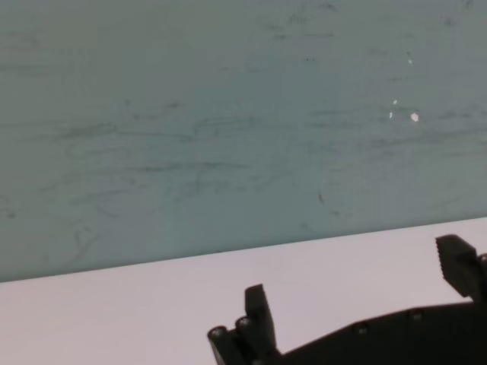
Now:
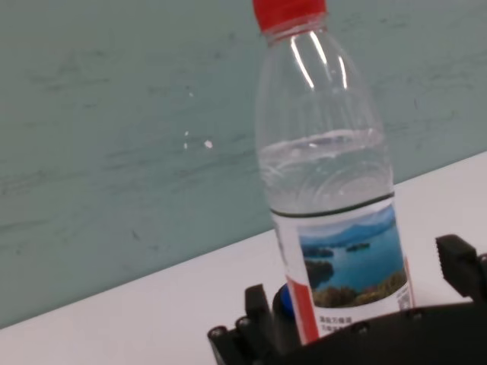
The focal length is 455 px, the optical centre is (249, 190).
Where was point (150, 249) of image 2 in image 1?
[332, 213]
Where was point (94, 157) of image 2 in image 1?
[301, 113]
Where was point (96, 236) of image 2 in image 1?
[285, 191]
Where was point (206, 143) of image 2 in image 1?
[412, 115]
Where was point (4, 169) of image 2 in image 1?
[221, 112]
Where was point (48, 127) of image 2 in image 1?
[267, 76]
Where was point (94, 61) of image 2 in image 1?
[323, 14]
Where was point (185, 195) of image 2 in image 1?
[378, 167]
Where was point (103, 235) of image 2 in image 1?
[292, 191]
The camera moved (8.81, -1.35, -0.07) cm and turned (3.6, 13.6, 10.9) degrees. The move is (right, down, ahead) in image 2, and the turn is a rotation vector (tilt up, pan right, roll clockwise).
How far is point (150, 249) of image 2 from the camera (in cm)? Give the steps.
Same point in image 1: (332, 213)
Lens distortion: small
Corrected for the turn = (332, 213) rotated by (-3.6, -13.6, -10.9) degrees = (229, 235)
Parallax in x = 229 - 150 = 79 px
Pixels from centre = 229 - 249 = -20 px
Depth = (focal length * move right - pixels from centre * move ahead) / parallax = (455 * 8.81 - (-20) * (-0.07)) / 79 = (4008.55 - 1.4) / 79 = 4007.15 / 79 = 50.7 cm
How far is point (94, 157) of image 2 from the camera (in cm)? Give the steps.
Same point in image 1: (301, 113)
Lens distortion: small
Corrected for the turn = (301, 113) rotated by (-3.6, -13.6, -10.9) degrees = (180, 144)
Parallax in x = 180 - 94 = 86 px
Pixels from centre = 180 - 249 = -69 px
Depth = (focal length * move right - pixels from centre * move ahead) / parallax = (455 * 8.81 - (-69) * (-0.07)) / 86 = (4008.55 - 4.83) / 86 = 4003.72 / 86 = 46.6 cm
